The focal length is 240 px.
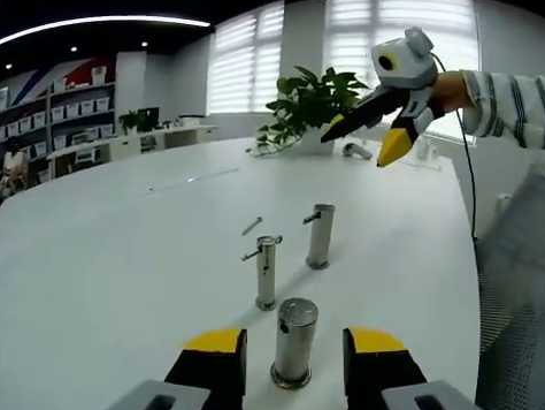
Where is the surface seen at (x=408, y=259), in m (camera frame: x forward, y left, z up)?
(0.258, -0.166, -0.065)

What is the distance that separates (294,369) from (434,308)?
154 millimetres

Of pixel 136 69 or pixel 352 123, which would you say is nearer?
pixel 352 123

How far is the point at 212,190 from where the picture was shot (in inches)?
18.94

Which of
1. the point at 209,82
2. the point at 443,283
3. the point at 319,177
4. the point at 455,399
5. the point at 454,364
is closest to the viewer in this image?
the point at 455,399

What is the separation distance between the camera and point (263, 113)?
3248 millimetres

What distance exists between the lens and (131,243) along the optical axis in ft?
0.915

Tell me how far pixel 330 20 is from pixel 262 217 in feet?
9.765

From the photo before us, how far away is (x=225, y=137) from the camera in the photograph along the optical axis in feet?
12.631

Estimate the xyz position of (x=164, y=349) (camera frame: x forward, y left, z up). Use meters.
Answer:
(0.143, 0.081, -0.103)

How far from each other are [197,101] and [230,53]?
1.193 metres

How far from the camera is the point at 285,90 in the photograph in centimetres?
91.7

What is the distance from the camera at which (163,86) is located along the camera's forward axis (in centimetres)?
480.8

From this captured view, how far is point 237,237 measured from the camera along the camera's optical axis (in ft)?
0.998

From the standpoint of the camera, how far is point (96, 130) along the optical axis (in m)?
3.806

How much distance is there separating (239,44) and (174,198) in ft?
12.536

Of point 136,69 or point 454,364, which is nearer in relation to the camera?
point 454,364

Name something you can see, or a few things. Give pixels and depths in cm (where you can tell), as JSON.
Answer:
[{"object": "striped sleeve", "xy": [528, 93]}, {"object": "bare pin", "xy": [297, 340], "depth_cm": 10.4}]
